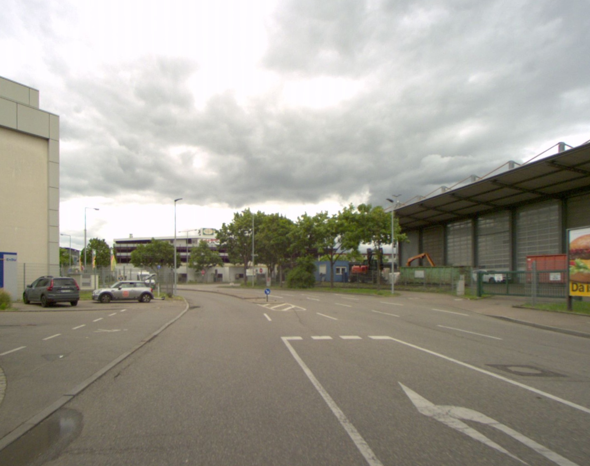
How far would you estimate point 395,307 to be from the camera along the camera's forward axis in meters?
19.4

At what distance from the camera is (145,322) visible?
42.5 ft

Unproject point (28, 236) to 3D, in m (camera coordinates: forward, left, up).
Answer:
(23.69, 18.61, -0.17)

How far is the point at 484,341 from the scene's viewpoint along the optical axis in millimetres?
9638

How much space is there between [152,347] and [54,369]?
9.28 feet

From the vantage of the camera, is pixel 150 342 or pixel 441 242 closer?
pixel 150 342

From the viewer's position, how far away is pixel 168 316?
15.4 meters

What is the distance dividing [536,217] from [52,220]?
141ft

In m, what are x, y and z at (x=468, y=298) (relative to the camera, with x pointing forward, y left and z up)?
(24.55, -10.29, -4.16)

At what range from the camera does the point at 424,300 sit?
23591mm

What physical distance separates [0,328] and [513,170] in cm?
3683

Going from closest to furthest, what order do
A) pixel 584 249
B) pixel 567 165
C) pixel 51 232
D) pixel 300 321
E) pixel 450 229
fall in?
pixel 300 321, pixel 584 249, pixel 51 232, pixel 567 165, pixel 450 229

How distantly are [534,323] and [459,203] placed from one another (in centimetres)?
3324

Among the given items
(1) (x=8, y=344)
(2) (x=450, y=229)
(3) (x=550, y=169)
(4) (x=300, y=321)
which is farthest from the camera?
(2) (x=450, y=229)

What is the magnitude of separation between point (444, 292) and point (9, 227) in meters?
31.6

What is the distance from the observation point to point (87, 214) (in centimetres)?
4830

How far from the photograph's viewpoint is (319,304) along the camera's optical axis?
2044 cm

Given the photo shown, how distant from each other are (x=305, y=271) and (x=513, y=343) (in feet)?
123

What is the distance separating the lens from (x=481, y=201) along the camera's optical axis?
43494 millimetres

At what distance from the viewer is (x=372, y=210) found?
116ft

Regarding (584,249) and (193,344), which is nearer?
(193,344)

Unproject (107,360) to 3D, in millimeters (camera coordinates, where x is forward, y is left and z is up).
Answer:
(7048, 3904, -2643)

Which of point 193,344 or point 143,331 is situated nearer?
point 193,344
